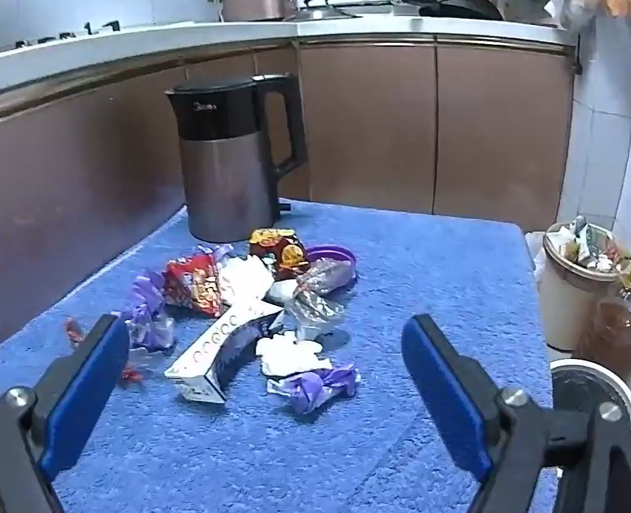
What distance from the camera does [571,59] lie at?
0.849 meters

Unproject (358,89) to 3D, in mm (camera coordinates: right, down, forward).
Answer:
(149, -531, 1137)

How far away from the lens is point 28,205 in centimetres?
38.5

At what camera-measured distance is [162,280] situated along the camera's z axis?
385mm

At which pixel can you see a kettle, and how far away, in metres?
(234, 160), 0.534 metres

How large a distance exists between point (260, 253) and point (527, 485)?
0.444 meters

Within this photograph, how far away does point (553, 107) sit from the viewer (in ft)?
3.120

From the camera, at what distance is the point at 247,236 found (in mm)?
592

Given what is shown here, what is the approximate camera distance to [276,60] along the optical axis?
1.005m

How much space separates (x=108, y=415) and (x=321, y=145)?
1.138 metres

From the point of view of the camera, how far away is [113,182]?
1.730 ft

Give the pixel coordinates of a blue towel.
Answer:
[427,266]

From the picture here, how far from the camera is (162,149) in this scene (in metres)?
0.624

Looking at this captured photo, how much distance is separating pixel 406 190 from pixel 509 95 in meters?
0.478

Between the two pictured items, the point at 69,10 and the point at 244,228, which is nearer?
the point at 244,228

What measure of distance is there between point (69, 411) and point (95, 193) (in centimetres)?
52.5

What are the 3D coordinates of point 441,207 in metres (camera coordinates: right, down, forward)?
(0.436, -0.159, 1.255)

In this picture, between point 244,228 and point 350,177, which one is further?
point 350,177

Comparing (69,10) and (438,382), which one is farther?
(69,10)
